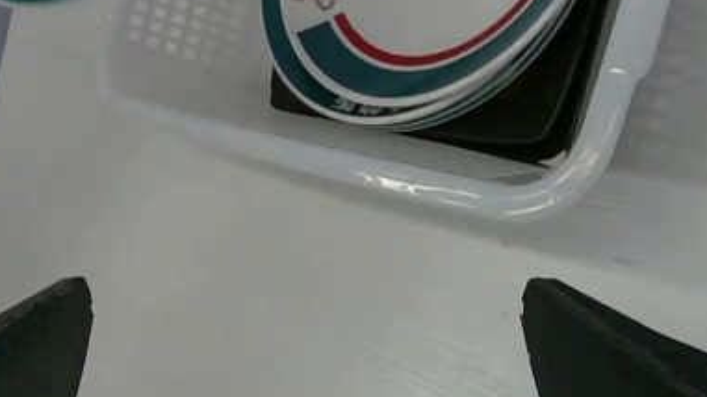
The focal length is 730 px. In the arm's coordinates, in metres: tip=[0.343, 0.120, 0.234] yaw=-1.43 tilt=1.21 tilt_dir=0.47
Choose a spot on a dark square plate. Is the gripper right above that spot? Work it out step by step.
Dark square plate: at (537, 127)
Where the gripper would land: (660, 331)
Gap right in the image ≈ -0.030 m
Gap up in the image ≈ 0.091 m
Image right, in the arm's axes = (cos(yaw), sin(yaw)) = (cos(-1.43), sin(-1.43)) = (0.140, -0.990)
Image up, in the arm's axes = (-sin(yaw), cos(yaw)) = (0.990, 0.140)
Move = gap right × image right + gap up × image up = -0.030 × (0.140, -0.990) + 0.091 × (0.990, 0.140) = (0.086, 0.042) m
Goal = tip + move = (0.343, 0.120) + (0.086, 0.042) = (0.429, 0.162) m
Length of the move = √(0.086² + 0.042²) = 0.096 m
Lined up (within 0.02 m)? 0.096 ≥ 0.02, so no
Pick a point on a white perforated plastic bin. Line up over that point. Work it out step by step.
White perforated plastic bin: at (527, 188)
Where the gripper would land: (660, 331)
Gap right in the image ≈ -0.012 m
Gap up in the image ≈ 0.049 m
Image right, in the arm's axes = (cos(yaw), sin(yaw)) = (cos(-1.43), sin(-1.43)) = (0.140, -0.990)
Image up, in the arm's axes = (-sin(yaw), cos(yaw)) = (0.990, 0.140)
Move = gap right × image right + gap up × image up = -0.012 × (0.140, -0.990) + 0.049 × (0.990, 0.140) = (0.047, 0.019) m
Goal = tip + move = (0.343, 0.120) + (0.047, 0.019) = (0.390, 0.139) m
Length of the move = √(0.047² + 0.019²) = 0.051 m
Already lined up (within 0.02 m)? 0.051 ≥ 0.02, so no
